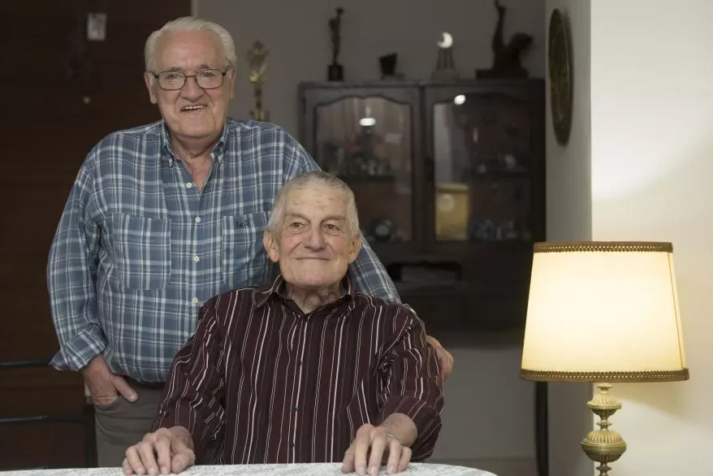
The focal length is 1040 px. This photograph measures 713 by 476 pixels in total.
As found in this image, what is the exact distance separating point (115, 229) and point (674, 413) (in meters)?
1.46

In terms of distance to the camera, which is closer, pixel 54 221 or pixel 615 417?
pixel 615 417

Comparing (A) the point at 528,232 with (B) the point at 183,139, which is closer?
(B) the point at 183,139

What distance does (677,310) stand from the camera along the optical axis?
2335mm

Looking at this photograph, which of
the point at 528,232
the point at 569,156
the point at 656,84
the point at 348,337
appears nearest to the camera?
the point at 348,337

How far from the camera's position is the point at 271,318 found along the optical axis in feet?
6.86

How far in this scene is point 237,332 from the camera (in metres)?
2.07

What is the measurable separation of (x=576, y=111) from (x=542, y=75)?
2263 mm

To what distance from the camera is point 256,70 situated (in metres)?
5.10

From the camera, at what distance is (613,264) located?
231 centimetres

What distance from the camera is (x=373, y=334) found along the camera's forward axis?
80.7 inches

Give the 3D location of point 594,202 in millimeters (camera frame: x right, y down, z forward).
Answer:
(608, -90, 2654)

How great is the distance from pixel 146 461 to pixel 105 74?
385cm

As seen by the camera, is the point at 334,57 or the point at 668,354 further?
the point at 334,57

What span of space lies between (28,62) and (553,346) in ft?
12.1

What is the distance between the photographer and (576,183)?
3.05 m

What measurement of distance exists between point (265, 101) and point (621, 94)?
9.32ft

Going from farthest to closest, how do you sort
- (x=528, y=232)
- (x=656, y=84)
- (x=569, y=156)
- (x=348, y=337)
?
(x=528, y=232)
(x=569, y=156)
(x=656, y=84)
(x=348, y=337)

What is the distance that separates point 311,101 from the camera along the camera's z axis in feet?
16.4

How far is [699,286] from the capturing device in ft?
8.57

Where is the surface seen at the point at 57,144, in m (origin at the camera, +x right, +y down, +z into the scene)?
(-1.49, -0.47, 5.18)

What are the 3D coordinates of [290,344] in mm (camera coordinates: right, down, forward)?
(-131, 212, 2061)

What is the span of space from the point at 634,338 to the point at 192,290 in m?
0.97
